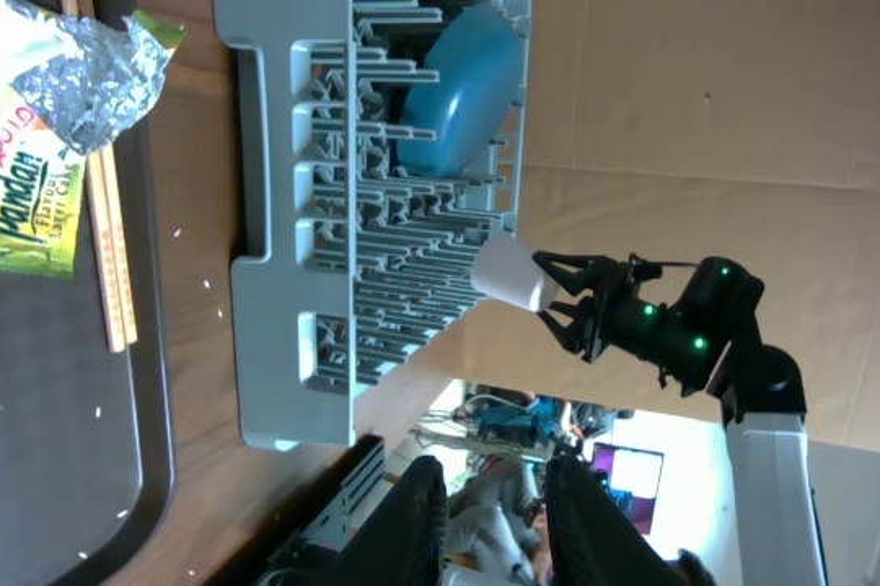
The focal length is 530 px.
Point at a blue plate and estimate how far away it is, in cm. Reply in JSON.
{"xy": [457, 106], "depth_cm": 52.5}
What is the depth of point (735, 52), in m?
0.746
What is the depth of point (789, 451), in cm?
44.4
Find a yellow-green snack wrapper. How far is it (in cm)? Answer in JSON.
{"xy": [26, 170], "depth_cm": 24.9}
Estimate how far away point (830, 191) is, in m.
0.757
